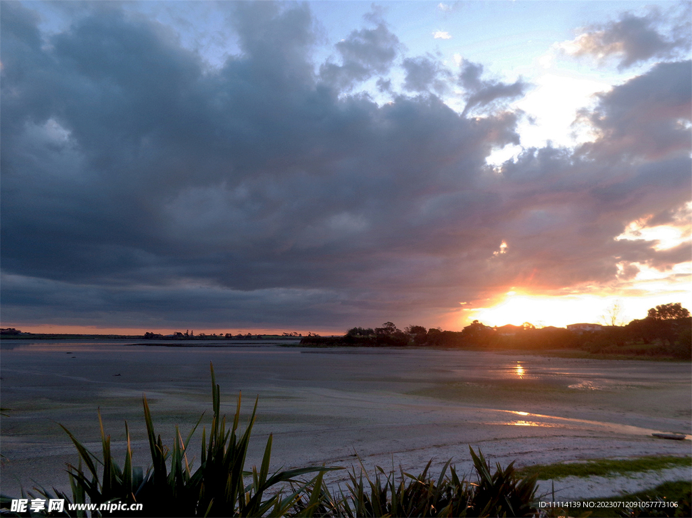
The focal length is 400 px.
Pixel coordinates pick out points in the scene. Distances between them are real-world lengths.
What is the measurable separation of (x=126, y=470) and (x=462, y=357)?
73079 mm

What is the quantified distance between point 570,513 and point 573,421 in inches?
481

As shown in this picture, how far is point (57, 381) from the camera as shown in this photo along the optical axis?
29.5m

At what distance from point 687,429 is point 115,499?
68.4ft

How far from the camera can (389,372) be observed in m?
40.2

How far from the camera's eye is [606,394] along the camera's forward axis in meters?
25.4

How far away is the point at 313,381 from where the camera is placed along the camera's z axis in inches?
1243

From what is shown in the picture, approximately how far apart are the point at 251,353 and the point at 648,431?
232ft

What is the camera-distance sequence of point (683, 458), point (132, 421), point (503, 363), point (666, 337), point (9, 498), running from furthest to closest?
point (666, 337)
point (503, 363)
point (132, 421)
point (683, 458)
point (9, 498)

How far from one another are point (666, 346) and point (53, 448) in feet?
282

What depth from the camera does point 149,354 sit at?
6925 centimetres

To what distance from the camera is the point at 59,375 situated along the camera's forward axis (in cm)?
3316

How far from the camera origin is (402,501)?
4.40 meters

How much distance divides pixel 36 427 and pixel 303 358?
4883 cm

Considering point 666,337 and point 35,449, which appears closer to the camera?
point 35,449

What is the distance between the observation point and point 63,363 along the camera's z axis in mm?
45844

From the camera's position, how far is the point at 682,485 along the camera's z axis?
310 inches

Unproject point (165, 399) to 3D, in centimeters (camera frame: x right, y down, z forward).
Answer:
(-946, 735, 2103)

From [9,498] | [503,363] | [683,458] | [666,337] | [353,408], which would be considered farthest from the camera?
[666,337]

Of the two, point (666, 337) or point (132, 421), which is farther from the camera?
point (666, 337)

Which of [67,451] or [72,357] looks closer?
[67,451]

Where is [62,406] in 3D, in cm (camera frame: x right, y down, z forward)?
(-1359, 706, 1927)

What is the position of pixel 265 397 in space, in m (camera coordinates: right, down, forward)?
(-4.47, 7.66, 22.23)
